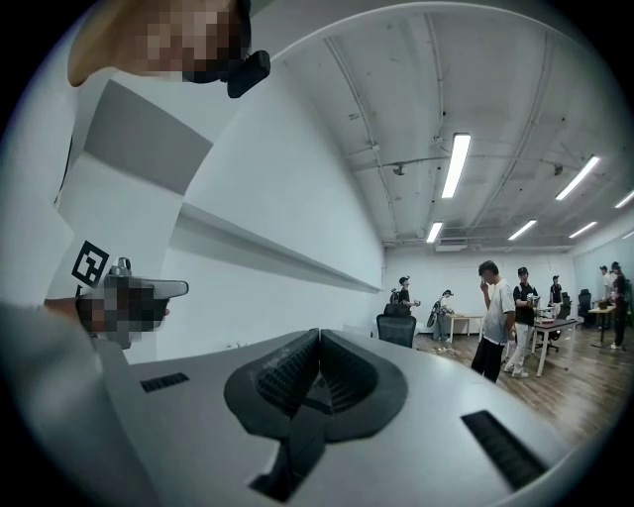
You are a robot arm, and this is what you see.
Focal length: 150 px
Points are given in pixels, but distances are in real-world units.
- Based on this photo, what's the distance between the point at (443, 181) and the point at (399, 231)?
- 245.7 centimetres.
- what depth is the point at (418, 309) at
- 506.8 centimetres.
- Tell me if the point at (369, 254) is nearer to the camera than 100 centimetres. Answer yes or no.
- No.
